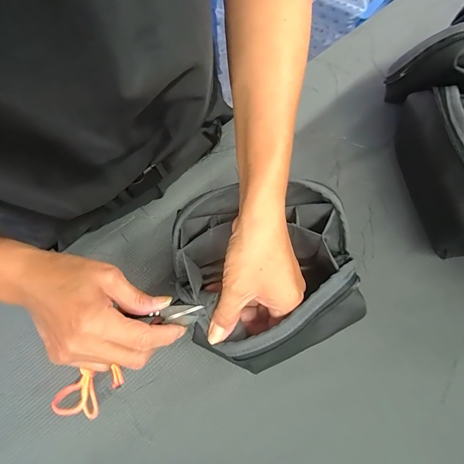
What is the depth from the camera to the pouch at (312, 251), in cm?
28.6
